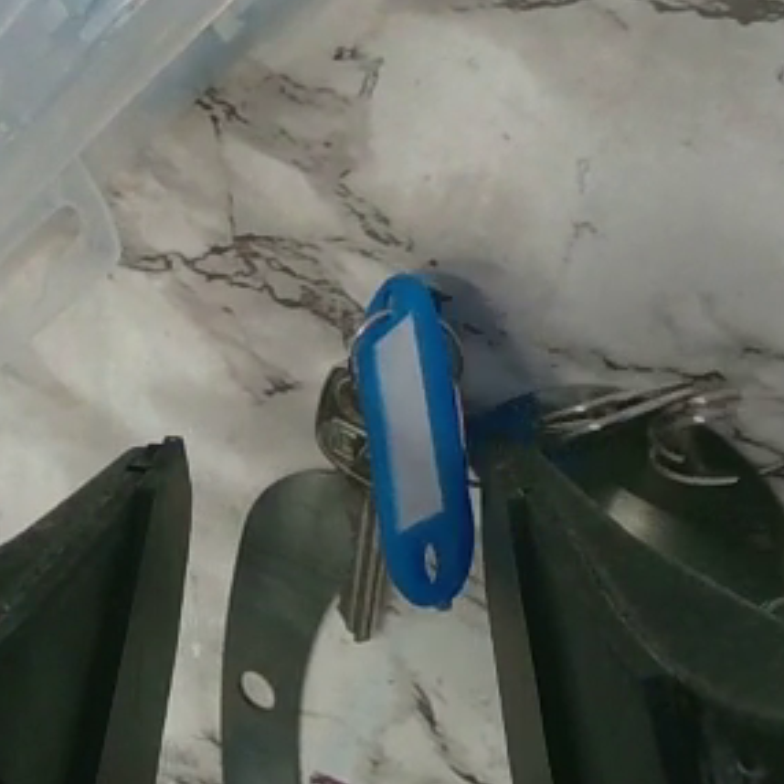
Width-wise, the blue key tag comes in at 13 millimetres.
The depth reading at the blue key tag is 154 millimetres.
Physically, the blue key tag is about 48 millimetres in length.
